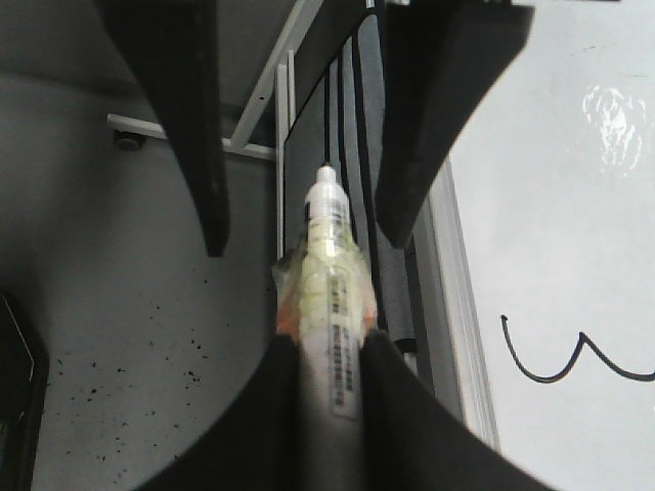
Query: how much further is the spot at pixel [75, 233] than the spot at pixel [216, 425] from the cam
Give it in centimeters.
Result: It's 96.3 centimeters deeper.
Query: how much further is the spot at pixel [79, 244] than the taped white marker located at [330, 297] from the cam
Give it in centimeters.
Result: It's 91.9 centimeters deeper.
Query: how much further is the spot at pixel [180, 391] than the spot at pixel [311, 148] from the cam
Give it in centimeters.
Result: It's 33.6 centimeters deeper.
Query: how much further is the spot at pixel [479, 169] than the spot at pixel [606, 308] from the cam
Give it in centimeters.
Result: It's 7.1 centimeters deeper.
Query: Using depth, how far is the taped white marker located at [330, 297] from the spot at pixel [180, 391]? Give it in centimeters.
Result: The distance is about 98.9 centimeters.
Query: Judging from the image, how far is the spot at pixel [606, 308] from the spot at pixel [79, 244]? Give it in centimeters.
Result: It's about 100.7 centimeters.
